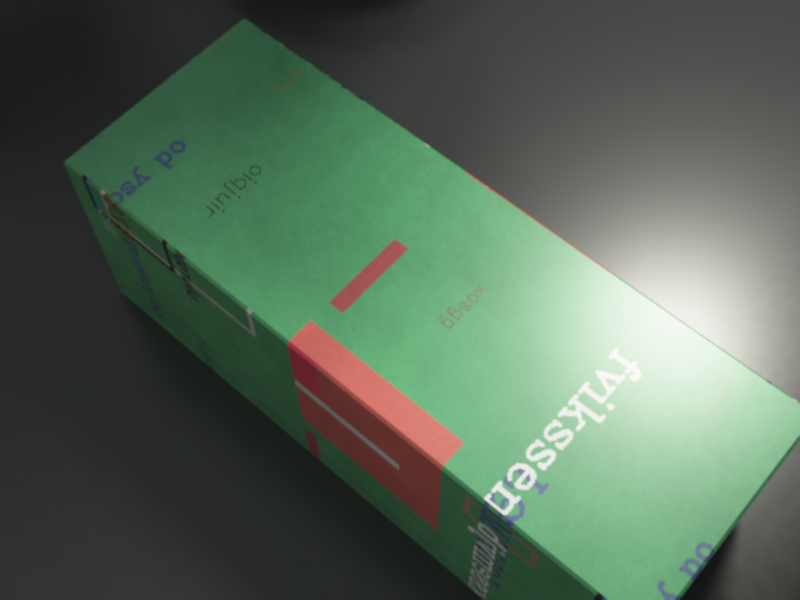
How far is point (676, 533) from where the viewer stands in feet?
0.841

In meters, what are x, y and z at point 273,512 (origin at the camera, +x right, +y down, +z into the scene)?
(-0.038, 0.063, 0.335)

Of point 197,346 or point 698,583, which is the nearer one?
point 698,583

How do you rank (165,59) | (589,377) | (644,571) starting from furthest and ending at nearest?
(165,59), (589,377), (644,571)

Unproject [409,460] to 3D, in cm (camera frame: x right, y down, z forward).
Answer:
(0.2, 3.9, 27.8)

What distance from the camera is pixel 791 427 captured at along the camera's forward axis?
0.882 ft

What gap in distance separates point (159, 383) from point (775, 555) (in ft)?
0.633

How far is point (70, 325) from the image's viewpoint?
367 mm

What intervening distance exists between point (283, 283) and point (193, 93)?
0.225ft

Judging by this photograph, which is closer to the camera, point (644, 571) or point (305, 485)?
point (644, 571)

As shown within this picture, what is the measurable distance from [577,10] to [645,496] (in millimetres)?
232

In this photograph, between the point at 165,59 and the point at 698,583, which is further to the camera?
the point at 165,59

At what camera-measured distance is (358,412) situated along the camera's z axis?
0.917ft

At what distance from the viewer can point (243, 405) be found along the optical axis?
1.156 feet

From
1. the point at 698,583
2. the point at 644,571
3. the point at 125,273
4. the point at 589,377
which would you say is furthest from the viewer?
the point at 125,273

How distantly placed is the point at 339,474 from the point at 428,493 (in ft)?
0.188

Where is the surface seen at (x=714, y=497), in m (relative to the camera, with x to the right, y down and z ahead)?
(0.072, 0.045, 0.260)

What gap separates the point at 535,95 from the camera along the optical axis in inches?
16.22

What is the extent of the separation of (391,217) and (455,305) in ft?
0.103

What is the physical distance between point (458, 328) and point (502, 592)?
75 millimetres

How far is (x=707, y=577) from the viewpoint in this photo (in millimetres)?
325

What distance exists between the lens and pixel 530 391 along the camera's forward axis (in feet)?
0.899

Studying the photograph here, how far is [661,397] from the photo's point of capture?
0.273 metres
